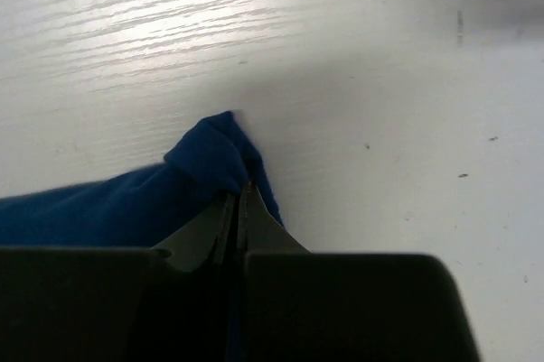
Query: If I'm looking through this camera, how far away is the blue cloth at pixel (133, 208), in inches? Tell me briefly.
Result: Maybe 6.0 inches.
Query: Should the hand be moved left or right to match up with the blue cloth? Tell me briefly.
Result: I'd say left.
